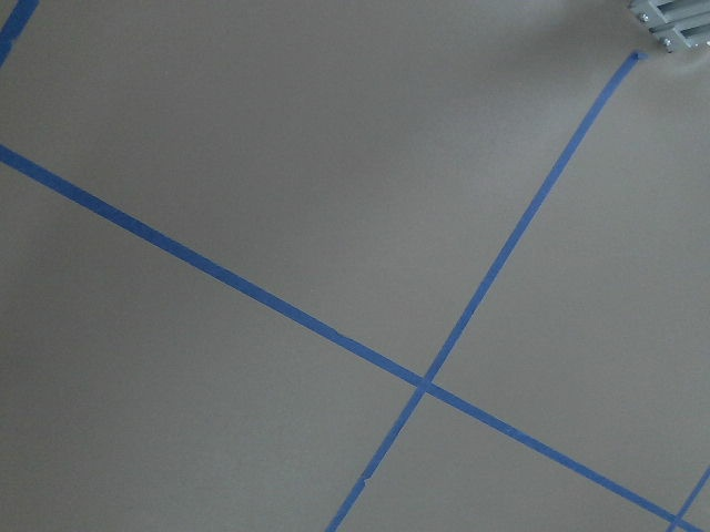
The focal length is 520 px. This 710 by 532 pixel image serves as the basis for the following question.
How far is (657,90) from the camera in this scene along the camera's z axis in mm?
470

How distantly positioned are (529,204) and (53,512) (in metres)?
0.46

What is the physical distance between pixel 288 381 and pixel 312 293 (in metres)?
0.08

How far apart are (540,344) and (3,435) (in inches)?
17.80

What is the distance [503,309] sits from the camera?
18.64 inches

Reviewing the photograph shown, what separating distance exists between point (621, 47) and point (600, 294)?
225 millimetres

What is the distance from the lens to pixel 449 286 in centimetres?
45.3

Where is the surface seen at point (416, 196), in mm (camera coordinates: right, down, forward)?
(50, -60, 427)

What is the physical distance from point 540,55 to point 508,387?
29.8 cm

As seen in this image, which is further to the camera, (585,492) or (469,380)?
(585,492)

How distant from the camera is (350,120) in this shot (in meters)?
0.40

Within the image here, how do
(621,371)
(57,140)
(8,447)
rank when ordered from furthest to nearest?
(621,371), (8,447), (57,140)

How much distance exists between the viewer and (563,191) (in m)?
0.47

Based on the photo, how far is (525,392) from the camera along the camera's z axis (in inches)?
19.68

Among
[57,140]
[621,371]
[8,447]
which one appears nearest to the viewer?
[57,140]

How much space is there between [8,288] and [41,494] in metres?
0.16

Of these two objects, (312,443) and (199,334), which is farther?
(312,443)

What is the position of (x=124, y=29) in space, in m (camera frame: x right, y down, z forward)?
(-0.154, -0.161, 0.344)

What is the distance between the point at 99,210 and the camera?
362mm

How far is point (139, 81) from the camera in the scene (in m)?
0.35

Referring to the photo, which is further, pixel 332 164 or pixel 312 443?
pixel 312 443

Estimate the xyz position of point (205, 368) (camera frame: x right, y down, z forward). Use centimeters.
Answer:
(-11.8, 7.9, 40.7)

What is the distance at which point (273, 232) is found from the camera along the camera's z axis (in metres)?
0.40
